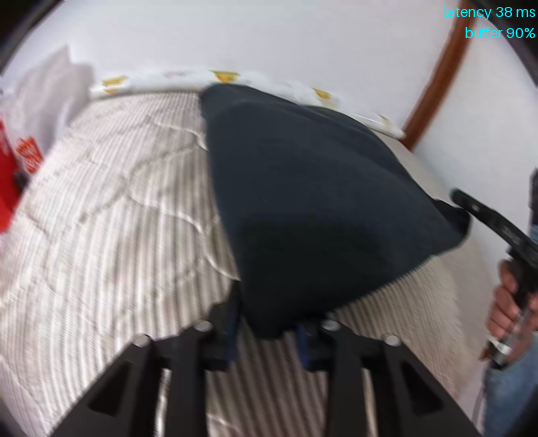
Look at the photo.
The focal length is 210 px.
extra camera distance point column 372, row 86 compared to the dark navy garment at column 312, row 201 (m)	0.307
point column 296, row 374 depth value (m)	0.113
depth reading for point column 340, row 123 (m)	0.219
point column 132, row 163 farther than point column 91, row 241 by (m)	0.058
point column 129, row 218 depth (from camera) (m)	0.146
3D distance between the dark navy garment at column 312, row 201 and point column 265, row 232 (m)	0.038
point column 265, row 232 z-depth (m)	0.114
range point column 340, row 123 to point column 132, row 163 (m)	0.249
